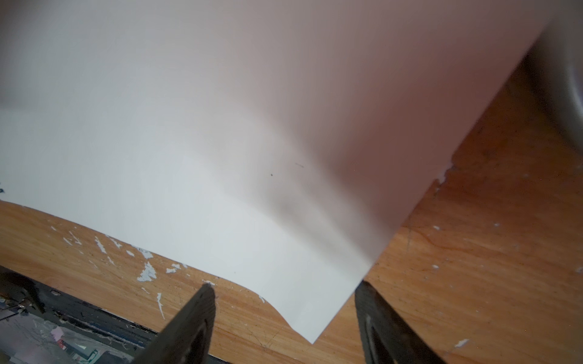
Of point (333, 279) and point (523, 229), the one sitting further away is point (333, 279).
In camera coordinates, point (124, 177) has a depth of 13.1 cm.
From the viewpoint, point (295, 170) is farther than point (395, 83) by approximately 2.6 cm.
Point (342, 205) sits 11.4 cm from the camera.
